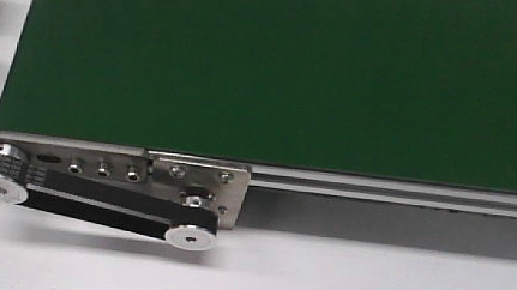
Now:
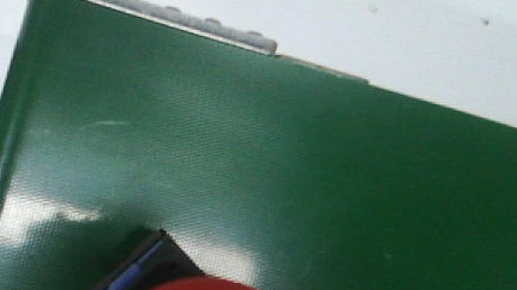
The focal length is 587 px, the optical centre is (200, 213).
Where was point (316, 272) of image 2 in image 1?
[222, 26]
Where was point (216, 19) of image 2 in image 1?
out of view
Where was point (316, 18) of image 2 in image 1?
out of view
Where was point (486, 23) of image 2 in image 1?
out of view
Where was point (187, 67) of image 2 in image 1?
out of view
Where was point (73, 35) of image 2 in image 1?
out of view
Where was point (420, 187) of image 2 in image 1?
out of view
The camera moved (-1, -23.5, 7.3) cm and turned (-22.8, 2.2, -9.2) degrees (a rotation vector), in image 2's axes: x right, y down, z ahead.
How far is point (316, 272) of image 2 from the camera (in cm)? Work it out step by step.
In image 1: (222, 26)
Lens distortion: small
Corrected for the turn = (222, 26) rotated by (22.8, -2.2, 9.2) degrees = (261, -280)
Shift in y = -280 - 272 = -552 px
Pixels from centre = -280 - 213 = -493 px
Depth = (focal length * move down - pixels from centre * move ahead) / shift = (587 * (-23.5) - (-493) * 7.3) / (-552) = (-13794.5 - (-3598.9)) / (-552) = -10195.6 / (-552) = 18.5 cm
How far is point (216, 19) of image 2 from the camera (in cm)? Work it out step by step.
In image 1: out of view, so can't triangulate
Depth ~ 25.7 cm
